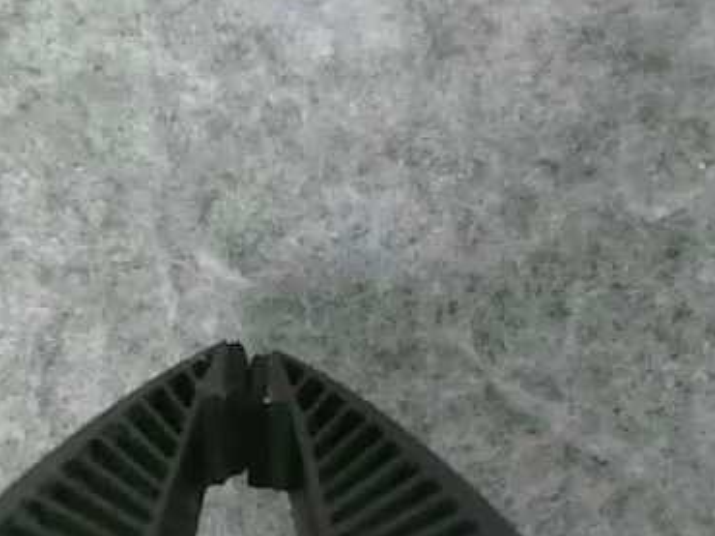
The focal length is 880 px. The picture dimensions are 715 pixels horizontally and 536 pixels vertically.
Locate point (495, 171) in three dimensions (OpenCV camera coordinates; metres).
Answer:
(0.025, -0.018, 0.161)

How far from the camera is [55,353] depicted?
16.0 centimetres

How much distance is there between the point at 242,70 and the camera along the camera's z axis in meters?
0.161

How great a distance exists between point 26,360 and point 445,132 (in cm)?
8.8

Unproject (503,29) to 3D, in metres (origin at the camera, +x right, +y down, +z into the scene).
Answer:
(0.027, -0.044, 0.161)

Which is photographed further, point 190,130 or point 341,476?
point 190,130

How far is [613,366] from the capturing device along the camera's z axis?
0.527 ft

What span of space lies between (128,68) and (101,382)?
59mm

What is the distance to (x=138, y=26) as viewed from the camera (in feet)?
0.526

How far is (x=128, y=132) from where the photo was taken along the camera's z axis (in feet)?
0.526

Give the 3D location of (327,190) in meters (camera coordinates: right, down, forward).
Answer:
(-0.005, -0.014, 0.161)

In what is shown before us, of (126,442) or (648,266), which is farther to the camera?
(648,266)

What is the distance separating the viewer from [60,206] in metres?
0.161

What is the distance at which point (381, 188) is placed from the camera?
0.527ft

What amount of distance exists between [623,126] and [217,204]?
0.246 ft

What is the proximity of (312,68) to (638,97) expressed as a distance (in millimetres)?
59

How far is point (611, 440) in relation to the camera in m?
0.161

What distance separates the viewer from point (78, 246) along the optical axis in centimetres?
16.1

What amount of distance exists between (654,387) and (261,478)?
0.075 metres

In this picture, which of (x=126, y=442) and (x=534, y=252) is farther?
(x=534, y=252)

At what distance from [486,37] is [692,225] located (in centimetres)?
5.0
